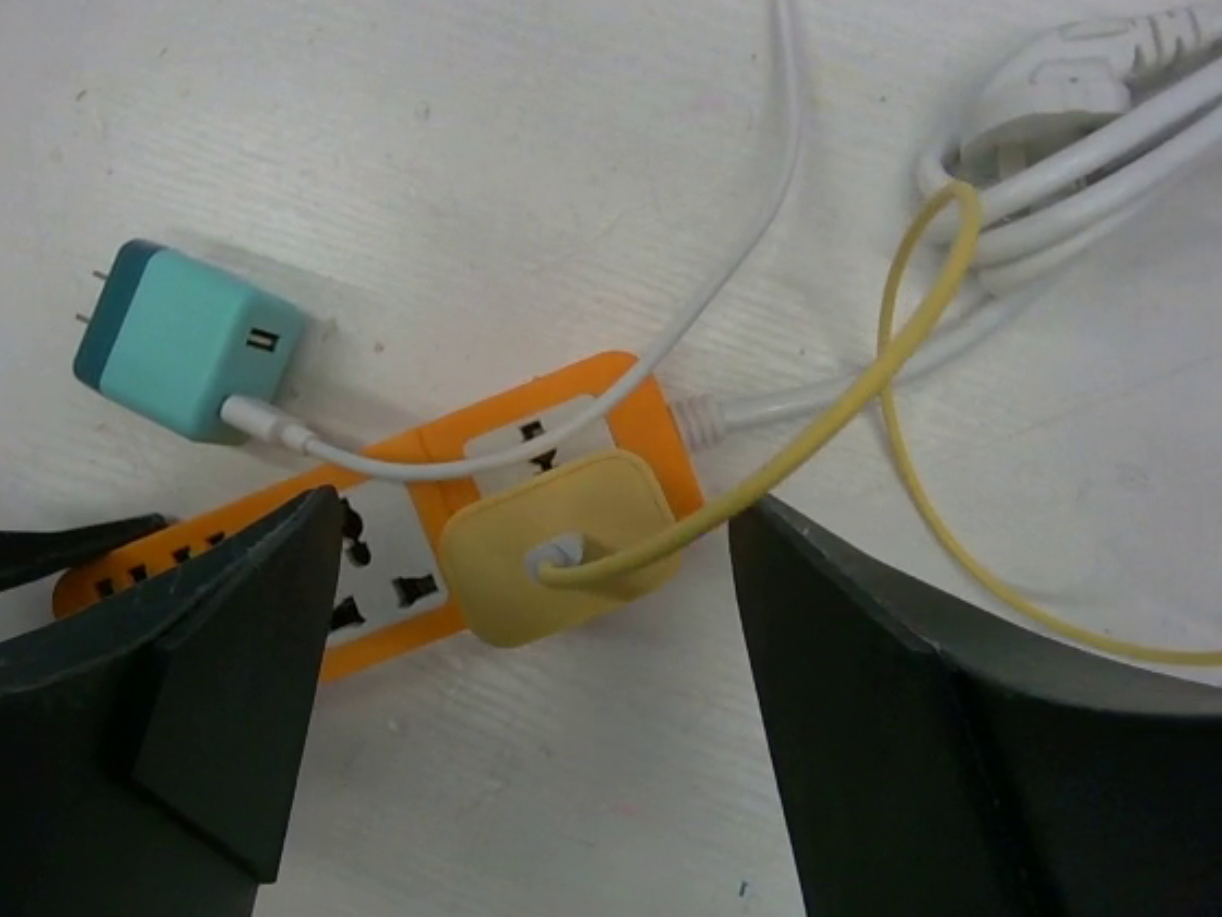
- If someone looks at this photo as it is, which side, left or right, should they search for the teal plug at 182,337?
= left
- Is pulling the teal plug at 182,337 to the left in the photo a way to move it away from the square yellow plug at 598,503?
= yes
- If the picture were mirrored top-to-bottom, would the square yellow plug at 598,503 then sit nearer the bottom edge than the teal plug at 182,337?
= no
